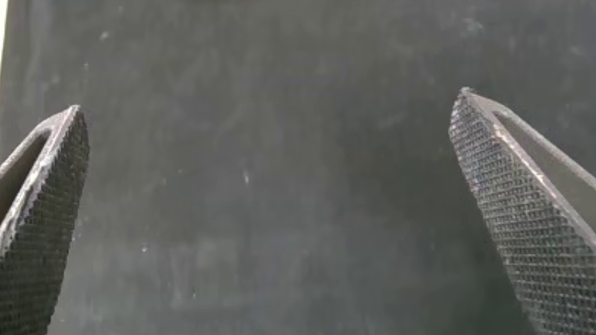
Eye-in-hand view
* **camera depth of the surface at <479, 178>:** 11.6 centimeters
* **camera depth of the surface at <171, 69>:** 40.8 centimeters
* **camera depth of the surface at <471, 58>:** 38.2 centimeters
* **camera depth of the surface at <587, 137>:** 35.4 centimeters
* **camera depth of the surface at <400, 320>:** 32.7 centimeters
